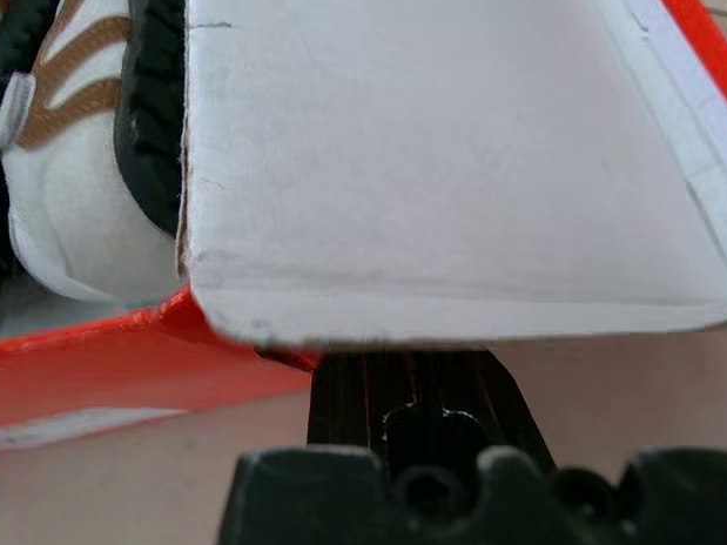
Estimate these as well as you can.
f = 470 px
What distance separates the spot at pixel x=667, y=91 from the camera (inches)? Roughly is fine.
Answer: Roughly 4 in
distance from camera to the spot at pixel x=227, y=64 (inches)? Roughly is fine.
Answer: Roughly 3 in
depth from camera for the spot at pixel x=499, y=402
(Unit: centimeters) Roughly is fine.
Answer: Roughly 7 cm
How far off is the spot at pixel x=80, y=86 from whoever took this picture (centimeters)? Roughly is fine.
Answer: Roughly 10 cm
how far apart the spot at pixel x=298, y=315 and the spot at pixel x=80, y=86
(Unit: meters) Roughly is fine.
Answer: Roughly 0.08 m
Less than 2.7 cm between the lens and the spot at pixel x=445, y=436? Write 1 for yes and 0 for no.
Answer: 0
